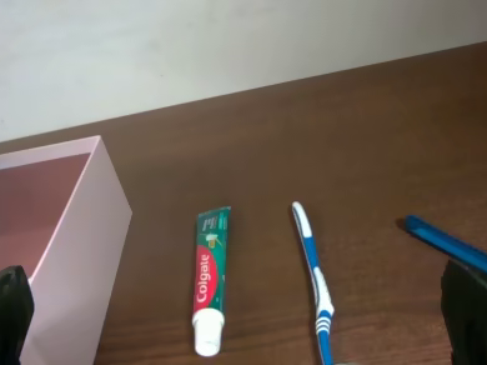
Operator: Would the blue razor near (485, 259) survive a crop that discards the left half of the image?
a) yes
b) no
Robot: a)
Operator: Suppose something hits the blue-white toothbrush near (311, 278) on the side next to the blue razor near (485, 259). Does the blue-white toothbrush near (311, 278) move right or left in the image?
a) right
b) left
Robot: b)
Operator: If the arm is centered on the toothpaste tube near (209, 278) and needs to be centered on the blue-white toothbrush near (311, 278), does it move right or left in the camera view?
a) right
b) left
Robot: a)
